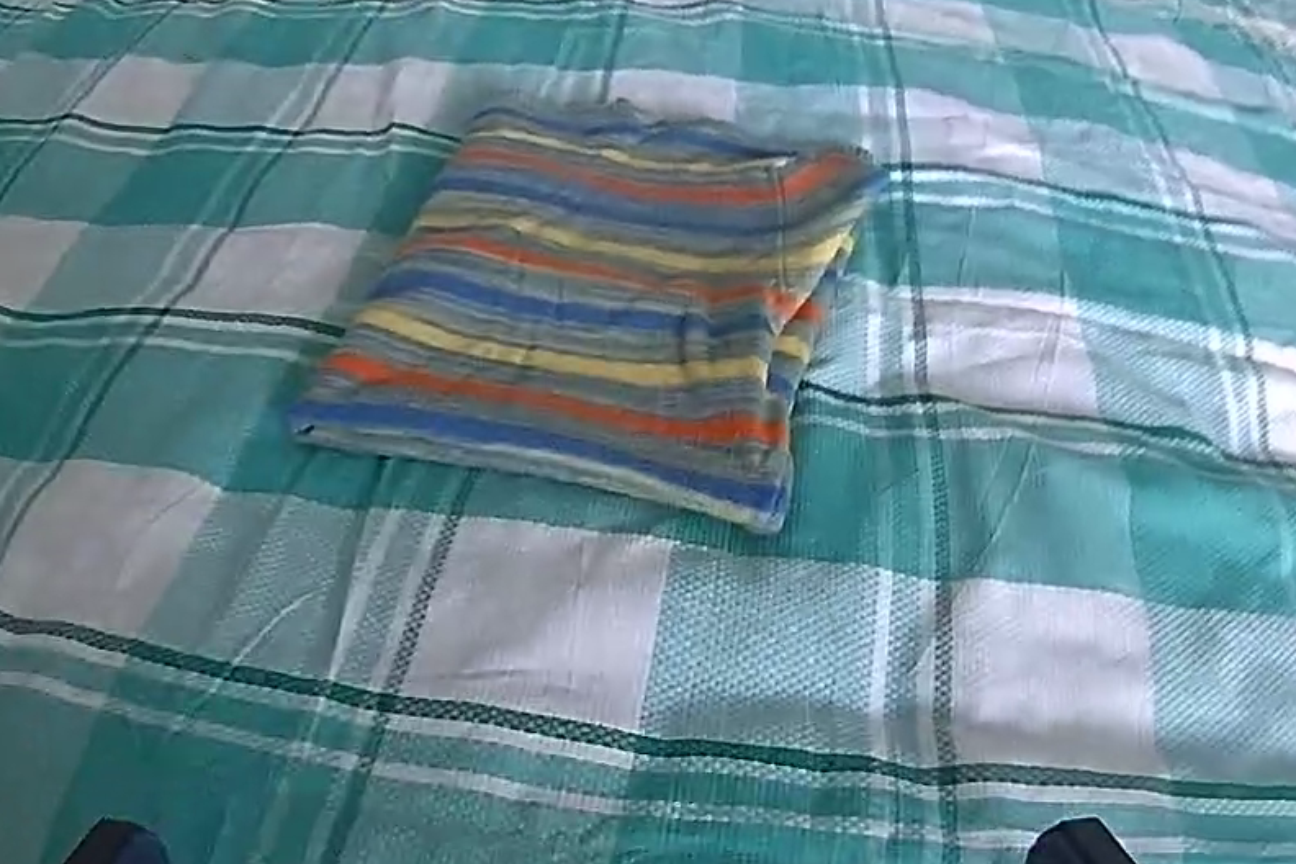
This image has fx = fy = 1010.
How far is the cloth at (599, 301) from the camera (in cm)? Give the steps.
Physical span ≈ 18.3 cm
Edge pixels: (393, 260), (813, 344)
Apparent span = √((813 - 393)² + (344 - 260)²) = 428 px
Distance from the camera = focal length × physical span / apparent span = 1010 × 18.3 / 428 = 43.2 cm
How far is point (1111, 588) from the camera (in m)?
0.33
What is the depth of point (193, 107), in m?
0.56
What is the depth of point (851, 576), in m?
0.34
